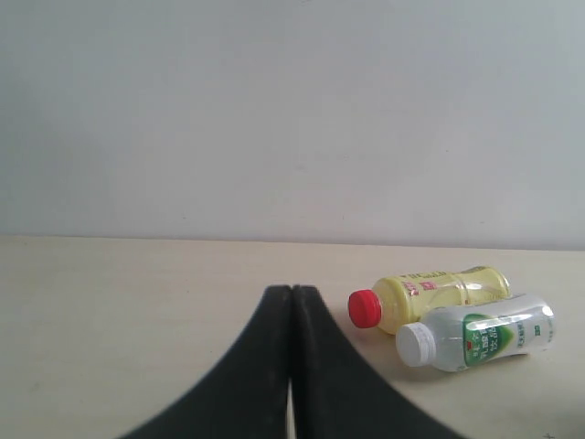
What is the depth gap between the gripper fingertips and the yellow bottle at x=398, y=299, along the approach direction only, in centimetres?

31.9 centimetres

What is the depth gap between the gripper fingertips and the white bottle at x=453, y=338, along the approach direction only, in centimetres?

26.0 centimetres

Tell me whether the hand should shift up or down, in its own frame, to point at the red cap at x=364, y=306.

down

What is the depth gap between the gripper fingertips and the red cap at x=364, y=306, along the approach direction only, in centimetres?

31.8 centimetres

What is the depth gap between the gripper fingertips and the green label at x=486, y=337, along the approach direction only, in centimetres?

26.9 centimetres

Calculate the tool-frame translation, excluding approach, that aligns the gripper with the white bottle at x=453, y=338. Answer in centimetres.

right 15.5 centimetres, then down 20.7 centimetres

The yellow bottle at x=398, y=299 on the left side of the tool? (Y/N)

N

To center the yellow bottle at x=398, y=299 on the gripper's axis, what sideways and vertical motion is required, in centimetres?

right 11.6 centimetres, then down 20.1 centimetres

